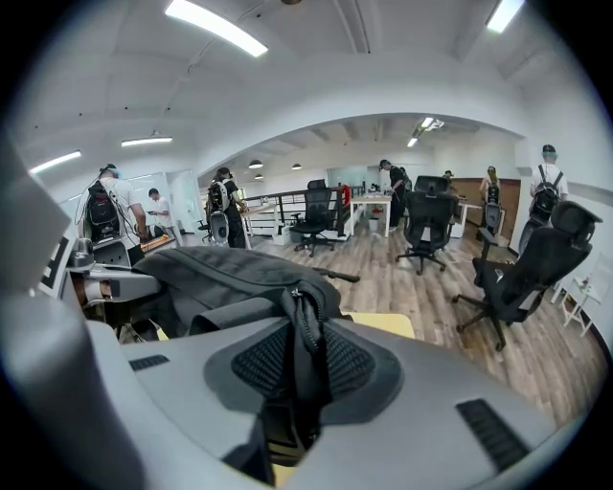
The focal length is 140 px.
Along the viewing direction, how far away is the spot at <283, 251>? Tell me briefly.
The depth at the spot at <283, 251> is 8.2 feet.
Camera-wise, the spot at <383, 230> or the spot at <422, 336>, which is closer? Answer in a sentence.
Measured from the camera, the closer of the spot at <383, 230> and the spot at <422, 336> is the spot at <422, 336>.
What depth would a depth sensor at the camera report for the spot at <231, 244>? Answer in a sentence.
The spot at <231, 244> appears at a camera distance of 6.9 feet.
